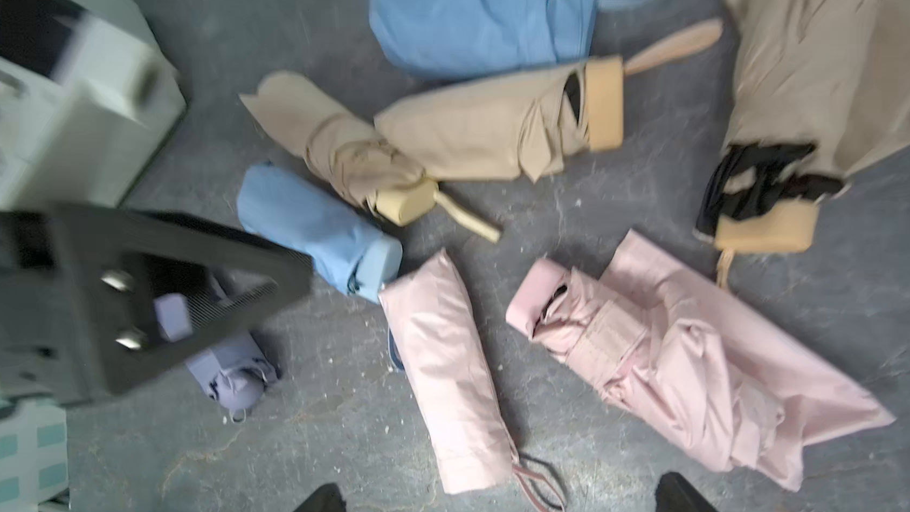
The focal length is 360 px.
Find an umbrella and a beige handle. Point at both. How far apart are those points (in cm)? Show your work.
Umbrella: at (680, 355), depth ≈ 20.4 cm
Beige handle: at (694, 38), depth ≈ 22.2 cm
Difference in the image plane ≈ 18.0 cm
Depth difference = 22.2 - 20.4 = 1.8 cm
Distance = √(difference in the image plane² + depth difference²) = √(18.0² + 1.8²) = 18.1 cm
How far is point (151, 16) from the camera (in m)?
0.451
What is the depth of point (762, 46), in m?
0.208
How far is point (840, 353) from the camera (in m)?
0.239
